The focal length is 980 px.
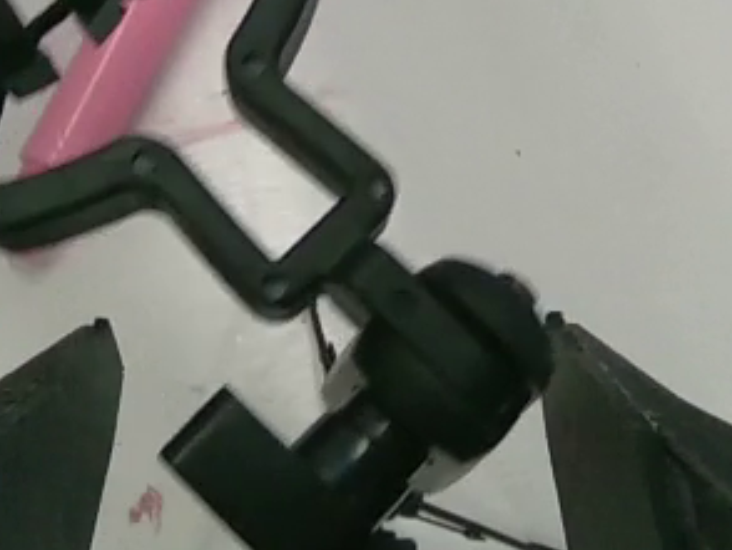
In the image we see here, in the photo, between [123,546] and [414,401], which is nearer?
[414,401]

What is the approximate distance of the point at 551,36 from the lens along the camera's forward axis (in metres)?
0.45

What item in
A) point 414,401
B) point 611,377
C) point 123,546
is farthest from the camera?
point 123,546

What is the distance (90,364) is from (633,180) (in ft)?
1.13

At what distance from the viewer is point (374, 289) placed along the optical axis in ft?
0.30

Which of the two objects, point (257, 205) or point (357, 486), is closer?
point (357, 486)

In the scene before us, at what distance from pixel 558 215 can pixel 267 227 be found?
128 millimetres

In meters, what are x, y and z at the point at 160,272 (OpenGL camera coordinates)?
(-0.086, 0.001, -0.412)

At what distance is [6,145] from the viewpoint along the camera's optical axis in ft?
1.39

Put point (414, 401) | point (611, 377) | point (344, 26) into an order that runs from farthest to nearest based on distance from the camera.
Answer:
point (344, 26) > point (611, 377) > point (414, 401)

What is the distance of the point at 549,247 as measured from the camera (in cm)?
42.6

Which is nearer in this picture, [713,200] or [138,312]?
[138,312]

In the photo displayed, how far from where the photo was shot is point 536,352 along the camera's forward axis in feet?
0.30

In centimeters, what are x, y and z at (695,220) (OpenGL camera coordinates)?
(14.7, 2.5, -43.3)

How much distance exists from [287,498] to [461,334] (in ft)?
0.07

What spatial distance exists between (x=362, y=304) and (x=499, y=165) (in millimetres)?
351

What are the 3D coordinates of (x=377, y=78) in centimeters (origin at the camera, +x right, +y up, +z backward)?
(0.5, 9.0, -44.1)

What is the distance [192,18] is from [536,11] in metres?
0.16

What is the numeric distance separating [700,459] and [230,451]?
0.04 meters

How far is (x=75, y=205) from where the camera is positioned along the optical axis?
9.5 centimetres

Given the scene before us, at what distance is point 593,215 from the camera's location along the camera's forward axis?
0.43 metres

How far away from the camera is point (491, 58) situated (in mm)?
448

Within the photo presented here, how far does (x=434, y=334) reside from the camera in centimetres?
9.0
